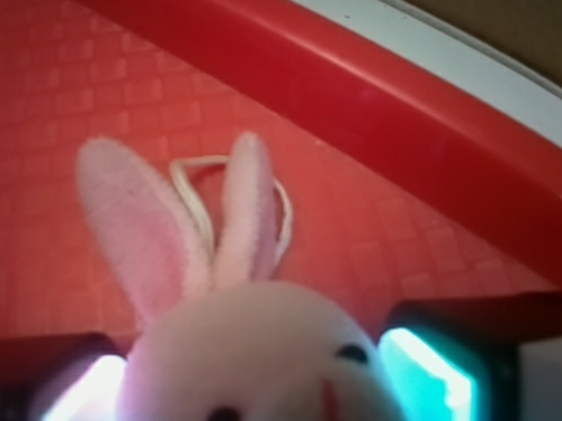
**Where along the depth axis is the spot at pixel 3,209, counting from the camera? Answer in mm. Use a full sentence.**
The distance from the camera to the spot at pixel 3,209 comes out to 77 millimetres.

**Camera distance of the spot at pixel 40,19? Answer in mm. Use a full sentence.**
The camera sees the spot at pixel 40,19 at a depth of 97 millimetres.

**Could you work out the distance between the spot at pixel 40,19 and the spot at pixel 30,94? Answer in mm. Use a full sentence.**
Between the spot at pixel 40,19 and the spot at pixel 30,94, the distance is 27 millimetres.

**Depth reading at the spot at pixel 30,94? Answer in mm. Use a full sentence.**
The distance from the camera to the spot at pixel 30,94 comes out to 88 millimetres.

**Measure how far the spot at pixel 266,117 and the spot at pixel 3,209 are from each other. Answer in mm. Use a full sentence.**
The spot at pixel 266,117 and the spot at pixel 3,209 sit about 65 millimetres from each other.

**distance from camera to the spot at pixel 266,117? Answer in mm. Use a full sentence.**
Looking through the camera, the spot at pixel 266,117 is about 92 millimetres away.

